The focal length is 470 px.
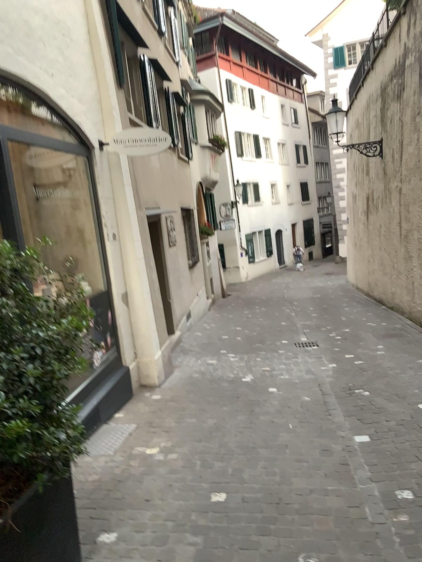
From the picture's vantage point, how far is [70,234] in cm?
492

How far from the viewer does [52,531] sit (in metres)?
1.98

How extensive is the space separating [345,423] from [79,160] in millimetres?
3474

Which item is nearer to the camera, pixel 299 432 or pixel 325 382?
pixel 299 432

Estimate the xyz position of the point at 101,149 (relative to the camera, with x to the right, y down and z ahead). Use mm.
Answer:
(-1146, -1348, 4855)

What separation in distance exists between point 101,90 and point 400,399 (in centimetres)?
428

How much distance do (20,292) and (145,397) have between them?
3.26 m

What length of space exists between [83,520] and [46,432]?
3.80 ft

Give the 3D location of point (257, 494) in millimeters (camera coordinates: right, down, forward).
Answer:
(274, 1298, 2834)

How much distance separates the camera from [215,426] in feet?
13.0

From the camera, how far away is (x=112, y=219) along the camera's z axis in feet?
16.3

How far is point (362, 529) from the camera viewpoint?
2.44 m

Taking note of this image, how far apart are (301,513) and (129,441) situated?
5.33ft

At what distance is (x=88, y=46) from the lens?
15.5 ft

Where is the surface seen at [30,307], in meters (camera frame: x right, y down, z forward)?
(-0.74, 0.11, 1.92)

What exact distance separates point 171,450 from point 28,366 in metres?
2.09

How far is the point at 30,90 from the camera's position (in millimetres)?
3582

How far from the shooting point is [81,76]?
451 centimetres

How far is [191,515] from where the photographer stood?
2648 mm
